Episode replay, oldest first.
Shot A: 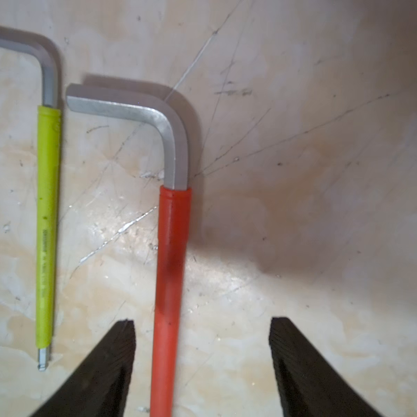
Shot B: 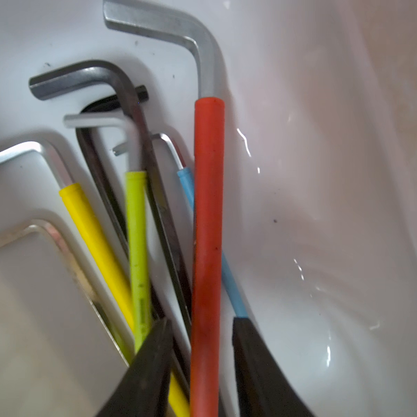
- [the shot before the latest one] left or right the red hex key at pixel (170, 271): Left
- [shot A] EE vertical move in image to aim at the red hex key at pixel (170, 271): Up
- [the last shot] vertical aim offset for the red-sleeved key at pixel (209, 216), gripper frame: 4 cm up
